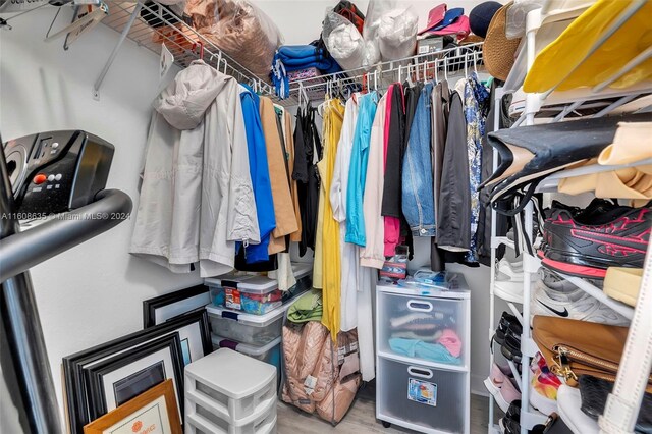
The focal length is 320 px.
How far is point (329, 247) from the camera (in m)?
1.511
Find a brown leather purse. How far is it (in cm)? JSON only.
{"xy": [580, 347], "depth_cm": 69.5}
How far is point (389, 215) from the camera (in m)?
1.340
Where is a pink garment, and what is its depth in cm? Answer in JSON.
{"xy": [391, 221], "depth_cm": 138.5}
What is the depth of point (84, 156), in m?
0.597
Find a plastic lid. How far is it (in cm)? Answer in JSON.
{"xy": [258, 280], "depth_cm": 157.3}
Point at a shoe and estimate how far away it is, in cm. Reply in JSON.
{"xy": [596, 239], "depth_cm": 71.5}
